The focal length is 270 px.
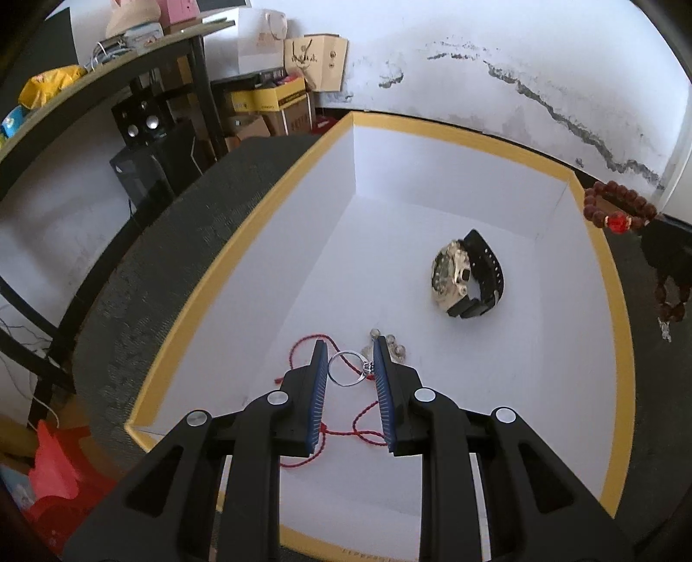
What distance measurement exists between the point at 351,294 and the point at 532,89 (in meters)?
1.530

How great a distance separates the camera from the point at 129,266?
0.270 metres

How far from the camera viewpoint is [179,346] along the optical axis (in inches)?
4.15

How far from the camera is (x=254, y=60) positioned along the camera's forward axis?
824 mm

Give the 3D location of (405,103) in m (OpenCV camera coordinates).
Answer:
(0.326, -0.989, 1.229)

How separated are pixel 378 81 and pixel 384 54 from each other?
179mm

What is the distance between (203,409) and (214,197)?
30.3 centimetres

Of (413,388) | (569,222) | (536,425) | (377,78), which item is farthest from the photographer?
(377,78)

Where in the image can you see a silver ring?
[348,368]

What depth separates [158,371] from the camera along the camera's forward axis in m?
0.092

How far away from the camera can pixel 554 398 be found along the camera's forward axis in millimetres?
145

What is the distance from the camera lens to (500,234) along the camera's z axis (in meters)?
0.265

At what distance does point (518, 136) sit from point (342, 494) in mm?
1676

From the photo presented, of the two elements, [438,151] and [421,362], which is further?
[438,151]

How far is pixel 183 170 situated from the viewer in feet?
2.503

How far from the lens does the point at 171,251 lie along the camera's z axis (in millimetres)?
279

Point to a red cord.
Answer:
(354,433)

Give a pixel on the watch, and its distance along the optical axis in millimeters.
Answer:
(467, 277), 188 millimeters

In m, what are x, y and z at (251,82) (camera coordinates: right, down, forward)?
(-0.369, -0.763, 0.765)

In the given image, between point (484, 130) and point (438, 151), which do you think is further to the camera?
point (484, 130)
